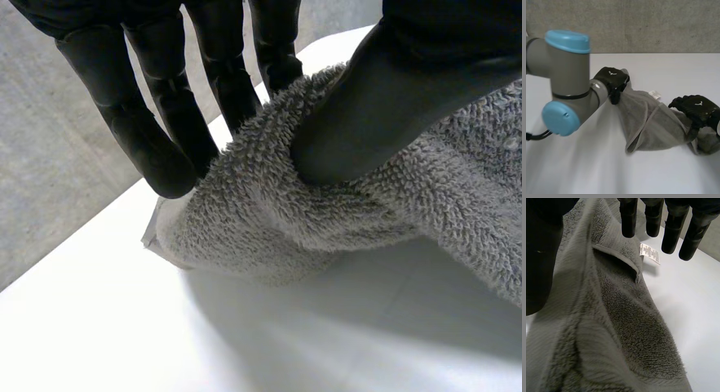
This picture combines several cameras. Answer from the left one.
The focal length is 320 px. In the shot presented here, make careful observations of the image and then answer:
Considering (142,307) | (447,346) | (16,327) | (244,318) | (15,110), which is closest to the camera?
(447,346)

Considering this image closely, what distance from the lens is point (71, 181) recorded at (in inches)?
21.97

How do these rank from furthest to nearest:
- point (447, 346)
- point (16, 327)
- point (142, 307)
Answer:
point (16, 327) → point (142, 307) → point (447, 346)

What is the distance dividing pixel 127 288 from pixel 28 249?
0.945 ft

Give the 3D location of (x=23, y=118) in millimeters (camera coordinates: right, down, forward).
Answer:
(-376, -126, 499)

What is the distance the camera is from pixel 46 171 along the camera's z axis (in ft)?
1.744

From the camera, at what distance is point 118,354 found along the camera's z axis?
11.67 inches

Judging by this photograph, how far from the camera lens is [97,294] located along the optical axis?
38.5cm

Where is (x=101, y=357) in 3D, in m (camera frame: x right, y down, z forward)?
(-0.153, 0.151, 0.302)

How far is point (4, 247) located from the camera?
0.514 metres

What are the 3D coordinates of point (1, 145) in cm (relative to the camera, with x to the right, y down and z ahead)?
(-40.1, -8.1, 48.8)

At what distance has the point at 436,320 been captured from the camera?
211 mm

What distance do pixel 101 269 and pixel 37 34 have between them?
379mm

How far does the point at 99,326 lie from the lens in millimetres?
338

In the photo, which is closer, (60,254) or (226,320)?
(226,320)

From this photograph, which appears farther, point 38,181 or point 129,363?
point 38,181

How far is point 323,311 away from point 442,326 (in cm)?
7.9

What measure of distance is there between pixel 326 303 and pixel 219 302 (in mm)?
102

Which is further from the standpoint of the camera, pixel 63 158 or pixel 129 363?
pixel 63 158

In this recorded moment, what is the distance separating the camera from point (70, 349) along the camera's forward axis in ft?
1.076

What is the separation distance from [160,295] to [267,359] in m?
0.153

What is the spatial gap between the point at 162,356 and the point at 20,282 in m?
0.386

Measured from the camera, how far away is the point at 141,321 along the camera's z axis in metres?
0.318
